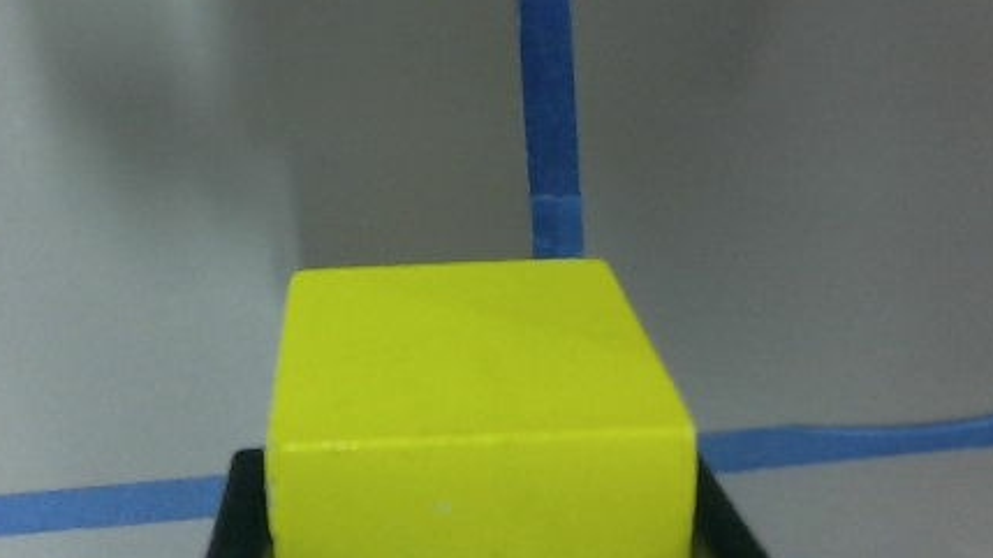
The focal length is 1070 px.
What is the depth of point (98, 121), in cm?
20.4
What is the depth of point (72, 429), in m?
0.22
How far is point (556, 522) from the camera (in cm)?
12.7
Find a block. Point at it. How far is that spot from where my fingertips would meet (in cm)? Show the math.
Where the fingertips would meet: at (466, 507), depth ≈ 16.0 cm
Block: at (482, 448), depth ≈ 12.4 cm
Forward = object depth - fingertip depth = 12.4 - 16.0 = -3.6 cm
Right of the fingertips ≈ -0.1 cm
Down from the fingertips ≈ -2.0 cm
Total distance = √(forward² + right² + down²) = √((-3.6)² + (-0.1)² + (-2.0)²) = 4.1 cm
